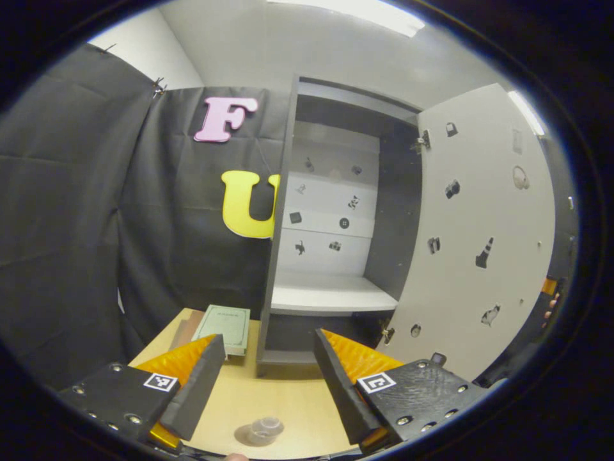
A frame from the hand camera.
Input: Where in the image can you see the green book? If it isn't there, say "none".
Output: (228,326)
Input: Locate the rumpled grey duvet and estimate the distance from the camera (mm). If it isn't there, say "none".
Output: none
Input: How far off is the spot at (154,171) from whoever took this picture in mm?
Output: It's roughly 763 millimetres from the lens.
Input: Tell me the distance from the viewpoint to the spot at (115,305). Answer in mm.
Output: 593 millimetres from the camera.
